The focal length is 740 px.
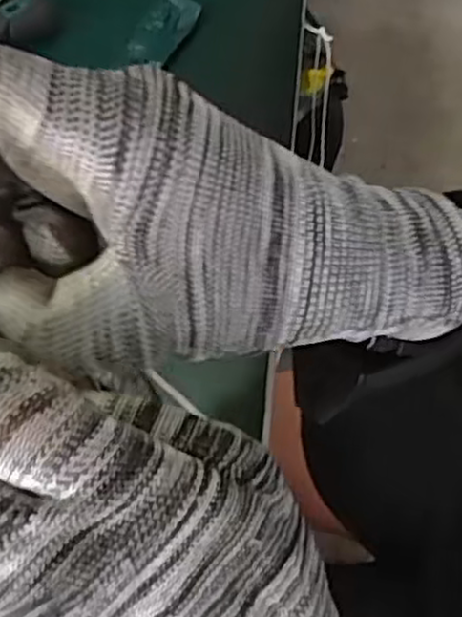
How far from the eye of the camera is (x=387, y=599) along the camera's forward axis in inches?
17.66

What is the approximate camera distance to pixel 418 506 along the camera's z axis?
46.3 cm

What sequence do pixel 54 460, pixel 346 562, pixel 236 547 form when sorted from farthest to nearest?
pixel 346 562
pixel 236 547
pixel 54 460

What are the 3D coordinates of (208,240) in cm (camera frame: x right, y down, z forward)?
(-0.5, -1.7, 17.8)

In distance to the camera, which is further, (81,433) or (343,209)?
(343,209)

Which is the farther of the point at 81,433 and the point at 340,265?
the point at 340,265

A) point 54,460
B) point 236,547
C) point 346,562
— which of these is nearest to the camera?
point 54,460

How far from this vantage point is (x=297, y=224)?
0.598ft

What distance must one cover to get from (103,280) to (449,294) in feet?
0.311

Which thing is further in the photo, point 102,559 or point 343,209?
point 343,209

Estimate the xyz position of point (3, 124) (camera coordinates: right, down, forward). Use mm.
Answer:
(-50, -41, 167)

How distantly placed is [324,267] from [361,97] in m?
1.181

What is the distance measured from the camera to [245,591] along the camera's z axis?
17.7cm

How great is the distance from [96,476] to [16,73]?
0.292 feet

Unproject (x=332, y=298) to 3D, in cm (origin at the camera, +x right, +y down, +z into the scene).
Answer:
(2.6, -0.3, 18.7)

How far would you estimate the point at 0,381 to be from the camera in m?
0.153

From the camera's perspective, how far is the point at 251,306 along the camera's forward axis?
0.185 metres

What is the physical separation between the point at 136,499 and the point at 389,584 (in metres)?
0.338

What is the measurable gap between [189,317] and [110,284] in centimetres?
2.1

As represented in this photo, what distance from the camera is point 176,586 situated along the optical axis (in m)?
0.168

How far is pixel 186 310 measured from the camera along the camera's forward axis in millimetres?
184

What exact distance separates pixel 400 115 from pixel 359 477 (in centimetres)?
96.5

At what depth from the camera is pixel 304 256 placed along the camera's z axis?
182mm
